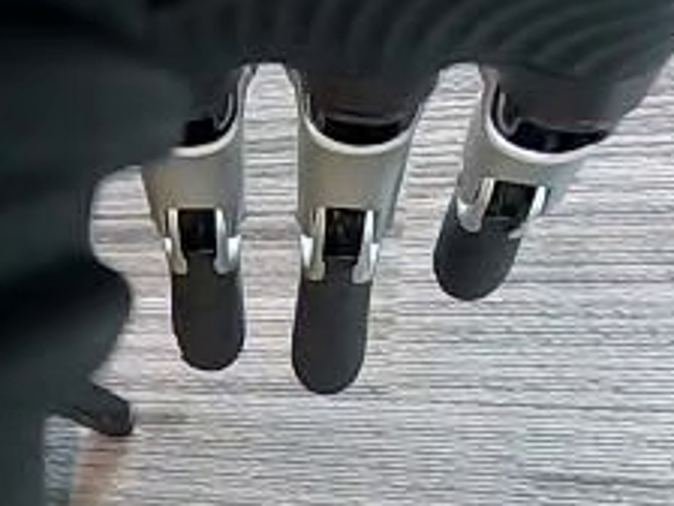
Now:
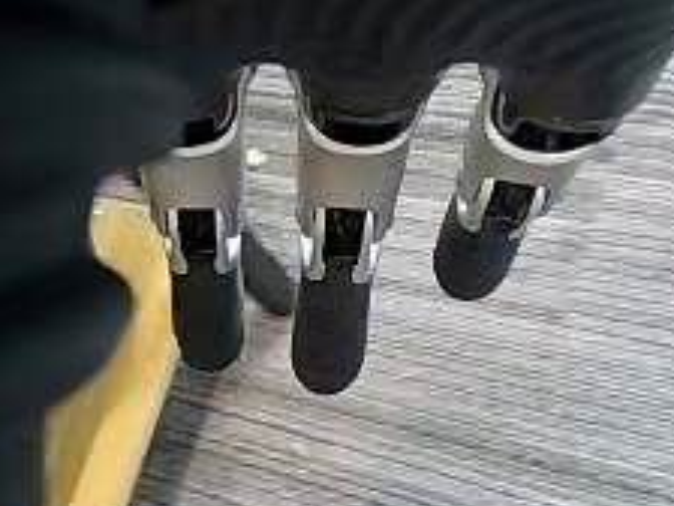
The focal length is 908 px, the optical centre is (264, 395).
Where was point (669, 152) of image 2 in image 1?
hidden
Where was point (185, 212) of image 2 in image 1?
on the gripper
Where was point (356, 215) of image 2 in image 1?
on the gripper
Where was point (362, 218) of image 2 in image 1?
on the gripper
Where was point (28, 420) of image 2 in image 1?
on the gripper
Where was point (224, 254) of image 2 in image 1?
on the gripper
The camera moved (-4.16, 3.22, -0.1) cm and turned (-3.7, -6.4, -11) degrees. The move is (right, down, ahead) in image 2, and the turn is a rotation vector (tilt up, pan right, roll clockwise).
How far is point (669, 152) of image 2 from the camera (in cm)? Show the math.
Match in image 1: hidden, so can't triangulate
Depth by eye ≈ 58.7 cm
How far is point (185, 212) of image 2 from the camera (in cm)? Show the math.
Match in image 1: it moves with the camera, so can't triangulate
Depth by eye ≈ 13.2 cm
